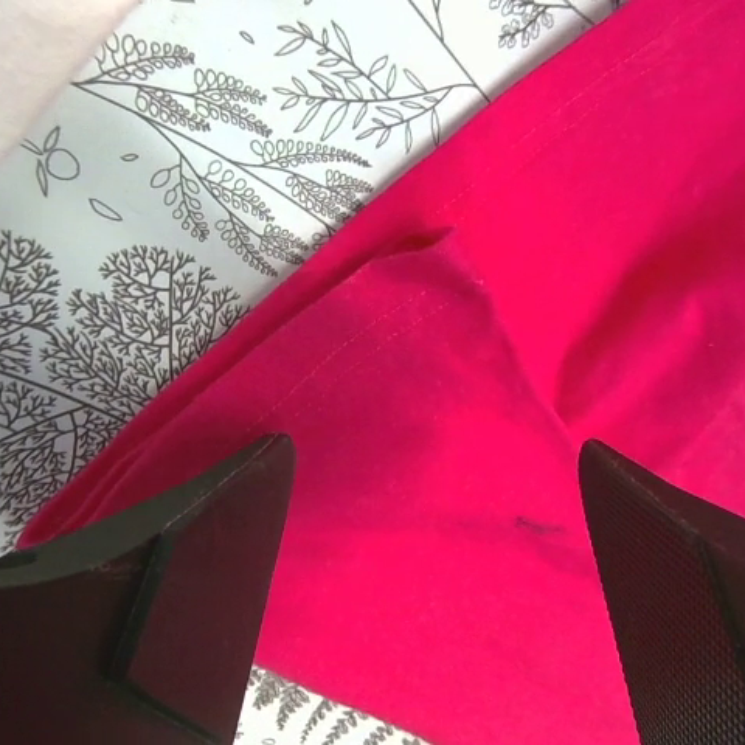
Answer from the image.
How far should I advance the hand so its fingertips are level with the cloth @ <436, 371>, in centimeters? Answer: 3.1cm
